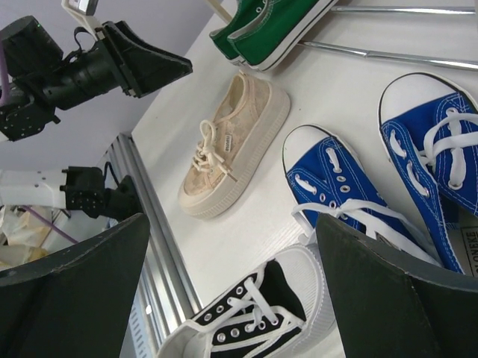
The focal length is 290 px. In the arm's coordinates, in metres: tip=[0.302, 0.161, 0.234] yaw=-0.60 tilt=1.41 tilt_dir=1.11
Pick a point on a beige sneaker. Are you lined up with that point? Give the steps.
Beige sneaker: pixel (251, 115)
Where the gripper would land, going straight down: (365, 279)
Offset right in the picture ≈ -0.099 m
Offset up in the picture ≈ 0.230 m
Picture right, in the arm's axes = (cos(yaw), sin(yaw)) = (cos(-0.60), sin(-0.60)) = (0.825, -0.565)
Picture up, in the arm's axes = (-sin(yaw), cos(yaw)) = (0.565, 0.825)
Move = offset right * picture right + offset up * picture up = -0.099 * (0.825, -0.565) + 0.230 * (0.565, 0.825) = (0.048, 0.246) m
New position = tip + move = (0.302, 0.161) + (0.048, 0.246) = (0.350, 0.407) m
Length of the move = sqrt(0.048^2 + 0.246^2) = 0.251 m
Lined up (within 0.02 m)? 0.251 >= 0.02, so no
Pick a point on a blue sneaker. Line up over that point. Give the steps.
Blue sneaker: pixel (427, 115)
Where the gripper would land, going straight down: (365, 279)
Offset right in the picture ≈ 0.099 m
Offset up in the picture ≈ 0.135 m
Picture right, in the arm's axes = (cos(yaw), sin(yaw)) = (cos(-0.60), sin(-0.60)) = (0.825, -0.565)
Picture up, in the arm's axes = (-sin(yaw), cos(yaw)) = (0.565, 0.825)
Move = offset right * picture right + offset up * picture up = 0.099 * (0.825, -0.565) + 0.135 * (0.565, 0.825) = (0.158, 0.055) m
New position = tip + move = (0.302, 0.161) + (0.158, 0.055) = (0.460, 0.216) m
Length of the move = sqrt(0.158^2 + 0.055^2) = 0.167 m
Lined up before moving (within 0.02 m)? 0.167 >= 0.02, so no
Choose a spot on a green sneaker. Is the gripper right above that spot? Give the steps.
Green sneaker: pixel (263, 42)
Where the gripper would land, going straight down: (365, 279)
Offset right in the picture ≈ -0.062 m
Offset up in the picture ≈ 0.343 m
Picture right, in the arm's axes = (cos(yaw), sin(yaw)) = (cos(-0.60), sin(-0.60)) = (0.825, -0.565)
Picture up, in the arm's axes = (-sin(yaw), cos(yaw)) = (0.565, 0.825)
Move = offset right * picture right + offset up * picture up = -0.062 * (0.825, -0.565) + 0.343 * (0.565, 0.825) = (0.143, 0.318) m
New position = tip + move = (0.302, 0.161) + (0.143, 0.318) = (0.445, 0.479) m
Length of the move = sqrt(0.143^2 + 0.318^2) = 0.349 m
Lined up (within 0.02 m)? 0.349 >= 0.02, so no
